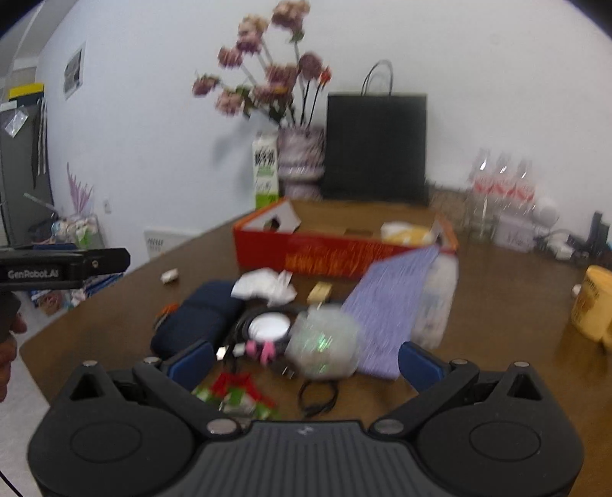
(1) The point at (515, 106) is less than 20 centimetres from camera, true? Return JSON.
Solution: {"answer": false}
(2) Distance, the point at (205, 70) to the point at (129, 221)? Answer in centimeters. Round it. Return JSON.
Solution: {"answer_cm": 91}
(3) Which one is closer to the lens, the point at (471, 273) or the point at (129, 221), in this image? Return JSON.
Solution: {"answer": "point at (471, 273)"}
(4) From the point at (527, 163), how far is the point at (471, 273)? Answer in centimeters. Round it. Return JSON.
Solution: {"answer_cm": 42}
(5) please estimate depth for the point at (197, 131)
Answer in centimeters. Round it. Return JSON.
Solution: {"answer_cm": 92}
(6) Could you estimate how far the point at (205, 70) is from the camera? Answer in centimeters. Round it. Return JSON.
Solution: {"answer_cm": 79}
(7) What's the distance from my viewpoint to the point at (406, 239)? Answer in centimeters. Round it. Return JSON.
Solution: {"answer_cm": 42}
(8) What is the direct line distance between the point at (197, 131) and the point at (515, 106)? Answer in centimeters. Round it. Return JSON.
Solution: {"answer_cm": 106}
